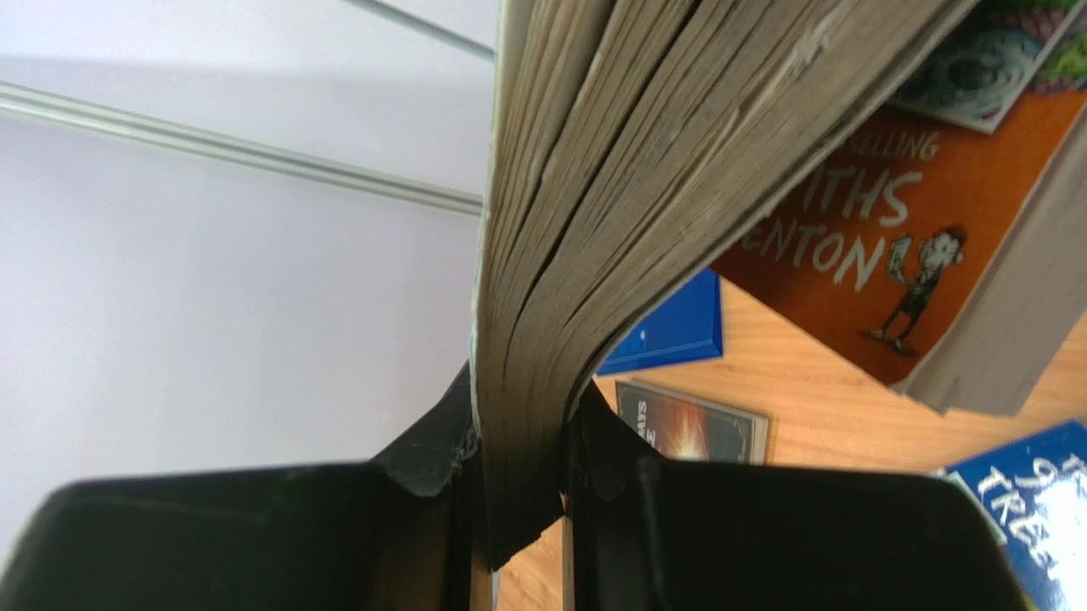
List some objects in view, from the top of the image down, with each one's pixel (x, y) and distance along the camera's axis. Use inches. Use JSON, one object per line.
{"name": "blue book", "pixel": [686, 327], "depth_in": 21.9}
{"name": "blue book", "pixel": [1031, 491], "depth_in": 10.9}

